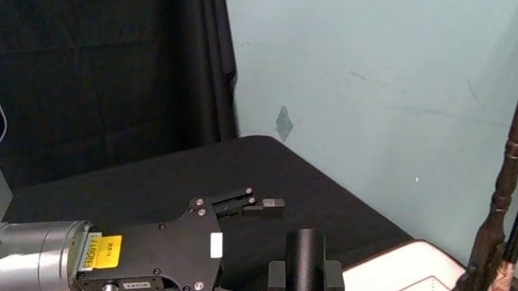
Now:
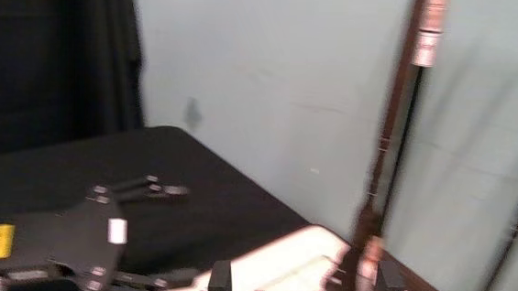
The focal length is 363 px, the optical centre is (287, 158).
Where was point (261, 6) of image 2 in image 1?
[354, 7]
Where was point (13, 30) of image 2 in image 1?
[127, 55]
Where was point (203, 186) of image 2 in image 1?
[297, 196]
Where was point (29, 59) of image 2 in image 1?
[139, 79]
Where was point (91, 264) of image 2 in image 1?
[193, 280]
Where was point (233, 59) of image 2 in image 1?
[324, 64]
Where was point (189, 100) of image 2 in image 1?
[280, 109]
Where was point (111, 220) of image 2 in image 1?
[212, 235]
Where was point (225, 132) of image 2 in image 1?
[318, 140]
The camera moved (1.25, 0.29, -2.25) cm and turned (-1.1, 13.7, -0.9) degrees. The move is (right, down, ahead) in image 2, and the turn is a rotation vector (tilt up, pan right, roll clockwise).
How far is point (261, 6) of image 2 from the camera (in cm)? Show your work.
In image 1: (354, 7)
Lens distortion: small
Corrected for the turn = (354, 7) rotated by (1.1, -13.7, 0.9) degrees = (269, 2)
Parallax in x = 269 - 261 = 8 px, too small to triangulate
Estimated depth ≈ 49.2 cm
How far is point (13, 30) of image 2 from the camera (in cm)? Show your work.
In image 1: (127, 55)
Lens distortion: small
Corrected for the turn = (127, 55) rotated by (1.1, -13.7, 0.9) degrees = (9, 27)
Parallax in x = 9 - 13 = -4 px, too small to triangulate
Estimated depth ≈ 68.1 cm
